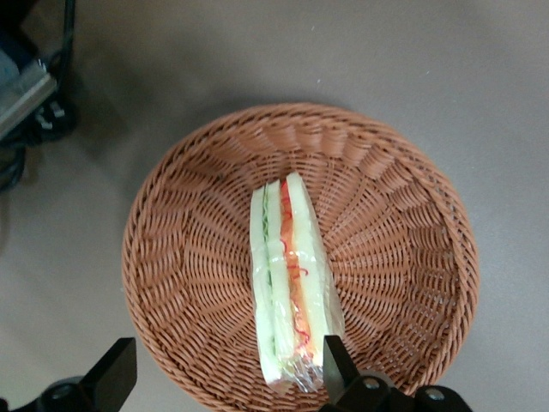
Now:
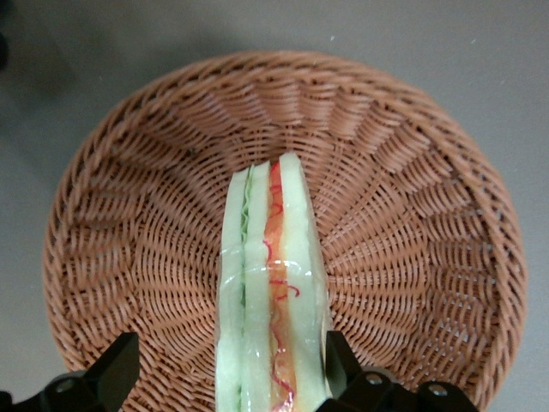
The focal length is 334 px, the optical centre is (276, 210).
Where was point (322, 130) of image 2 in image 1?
[317, 152]
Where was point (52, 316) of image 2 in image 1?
[131, 306]
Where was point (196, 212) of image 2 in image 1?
[227, 222]
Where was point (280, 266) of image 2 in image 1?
[293, 256]
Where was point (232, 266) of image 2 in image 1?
[259, 259]
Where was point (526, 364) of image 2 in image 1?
[498, 320]
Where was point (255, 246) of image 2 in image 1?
[274, 243]
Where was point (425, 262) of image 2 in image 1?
[406, 245]
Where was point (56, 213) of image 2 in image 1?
[129, 231]
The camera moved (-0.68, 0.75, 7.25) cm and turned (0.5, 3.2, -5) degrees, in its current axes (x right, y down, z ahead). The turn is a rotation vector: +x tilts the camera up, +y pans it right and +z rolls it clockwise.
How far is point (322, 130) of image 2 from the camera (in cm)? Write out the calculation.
Same point in image 1: (317, 152)
Lens distortion: small
Corrected for the turn = (317, 152) rotated by (-0.5, -3.2, 5) degrees = (303, 158)
Shift in y = 158 − 130 = 28 px
Pixels from centre = 158 − 210 = -52 px
Depth = (focal length × move down − pixels from centre × move ahead) ÷ shift = (334 × 0.75 − (-52) × 7.25) ÷ 28 = (250.5 − (-377)) ÷ 28 = 627.5 ÷ 28 = 22.4 cm
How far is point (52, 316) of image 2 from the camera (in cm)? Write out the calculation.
Same point in image 1: (131, 306)
Lens distortion: small
Corrected for the turn = (131, 306) rotated by (-0.5, -3.2, 5) degrees = (100, 298)
Shift in x = 100 − 52 = 48 px
Pixels from centre = 100 − 276 = -176 px
Depth = (focal length × move right − pixels from centre × move ahead) ÷ shift = (334 × (-0.68) − (-176) × 7.25) ÷ 48 = (-227.12 − (-1276)) ÷ 48 = 1048.88 ÷ 48 = 21.9 cm
